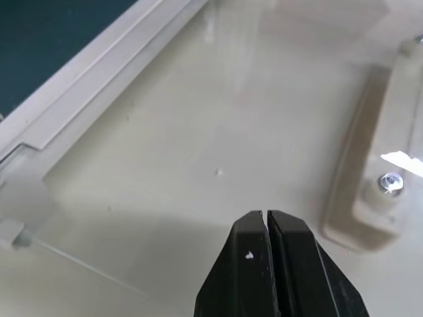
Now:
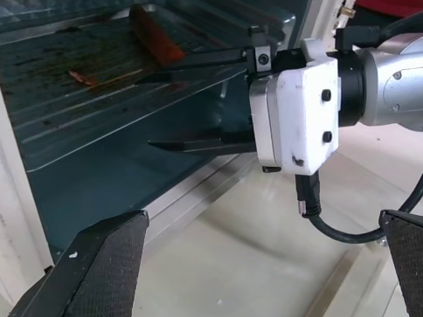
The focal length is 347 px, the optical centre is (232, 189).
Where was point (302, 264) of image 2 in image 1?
[316, 100]
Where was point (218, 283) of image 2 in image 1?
[208, 151]
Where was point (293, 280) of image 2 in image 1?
[310, 123]
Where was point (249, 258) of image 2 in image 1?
[242, 111]
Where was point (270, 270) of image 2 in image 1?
[275, 118]
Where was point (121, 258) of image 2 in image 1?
on the gripper
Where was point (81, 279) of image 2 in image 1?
on the gripper
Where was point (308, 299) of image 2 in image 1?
[337, 141]
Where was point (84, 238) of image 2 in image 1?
on the gripper
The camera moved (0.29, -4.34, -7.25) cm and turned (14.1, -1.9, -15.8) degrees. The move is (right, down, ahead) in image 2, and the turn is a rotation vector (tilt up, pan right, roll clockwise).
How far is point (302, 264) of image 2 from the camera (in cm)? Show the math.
Same point in image 1: (316, 100)
Lens distortion: small
Without the rotation = (316, 100) rotated by (-14.1, 1.9, 15.8) degrees = (335, 213)
Shift in y = 213 − 264 = -51 px
Pixels from centre = 213 − 189 = 24 px
Depth = (focal length × move down − pixels from centre × move ahead) / shift = (347 × (-4.34) − 24 × (-7.25)) / (-51) = (-1505.98 − (-174)) / (-51) = -1331.98 / (-51) = 26.1 cm
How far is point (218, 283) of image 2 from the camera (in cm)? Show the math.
Same point in image 1: (208, 151)
Lens distortion: small
Without the rotation = (208, 151) rotated by (-14.1, 1.9, 15.8) degrees = (219, 232)
Shift in y = 232 − 283 = -51 px
Pixels from centre = 232 − 189 = 43 px
Depth = (focal length × move down − pixels from centre × move ahead) / shift = (347 × (-4.34) − 43 × (-7.25)) / (-51) = (-1505.98 − (-311.75)) / (-51) = -1194.23 / (-51) = 23.4 cm
